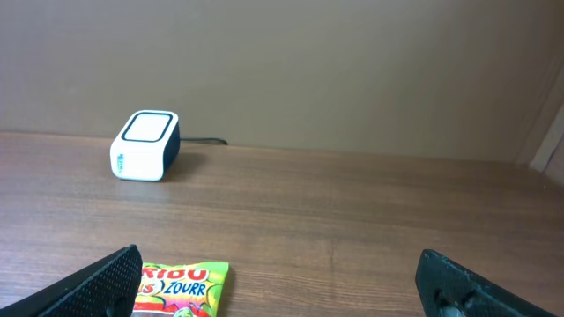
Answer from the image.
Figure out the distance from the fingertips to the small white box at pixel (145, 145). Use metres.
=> 0.439
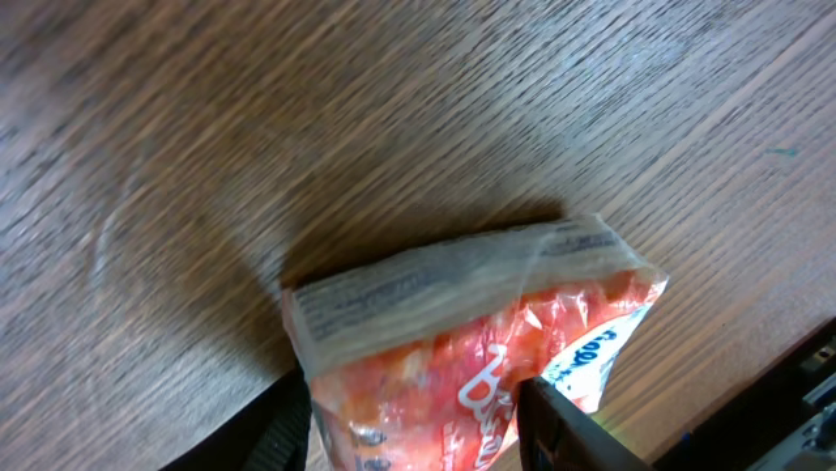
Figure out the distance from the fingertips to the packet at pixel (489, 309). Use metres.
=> 0.029
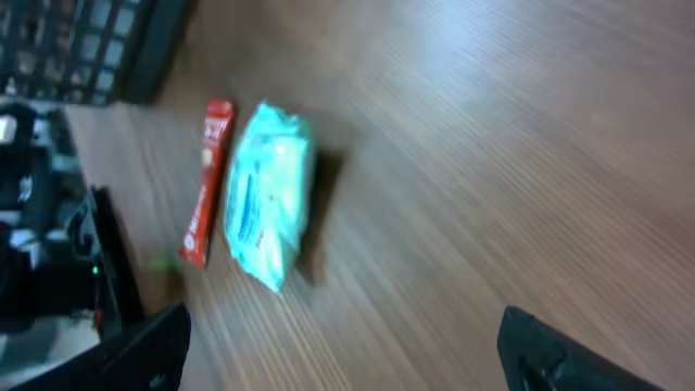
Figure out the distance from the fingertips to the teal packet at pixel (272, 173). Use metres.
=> 0.164
